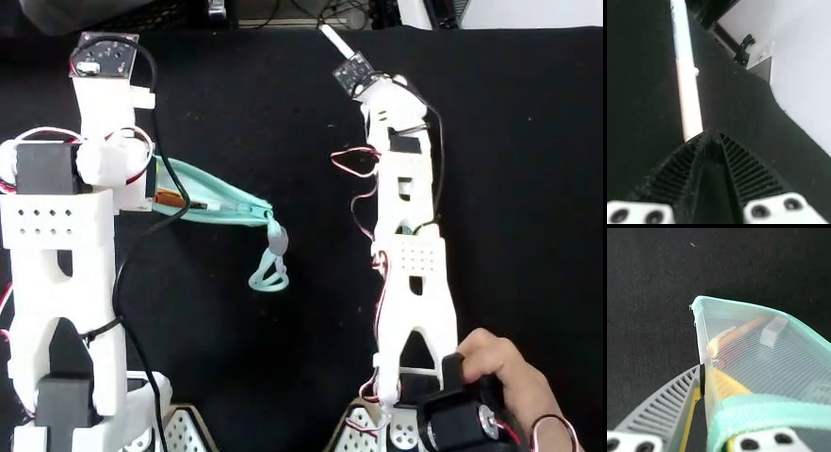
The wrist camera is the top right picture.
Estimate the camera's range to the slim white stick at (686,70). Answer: Estimated at 149 millimetres.
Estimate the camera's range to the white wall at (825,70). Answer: Estimated at 758 millimetres.
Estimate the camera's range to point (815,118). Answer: Estimated at 696 millimetres.
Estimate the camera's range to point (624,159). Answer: Estimated at 107 millimetres.
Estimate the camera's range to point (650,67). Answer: Estimated at 135 millimetres.
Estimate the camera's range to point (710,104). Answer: Estimated at 157 millimetres.
